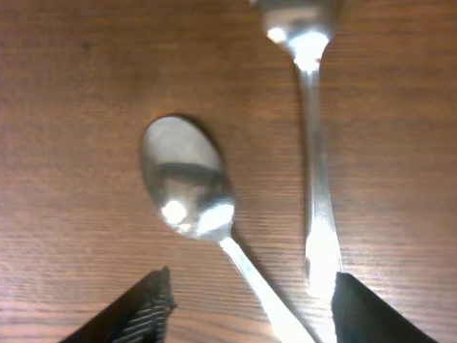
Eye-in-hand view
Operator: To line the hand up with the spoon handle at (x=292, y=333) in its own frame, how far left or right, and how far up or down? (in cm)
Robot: 2.6 cm right, 9.2 cm down
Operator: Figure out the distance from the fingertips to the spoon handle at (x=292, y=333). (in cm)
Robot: Around 11.1 cm
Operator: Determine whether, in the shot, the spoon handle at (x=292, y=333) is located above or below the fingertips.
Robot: Below
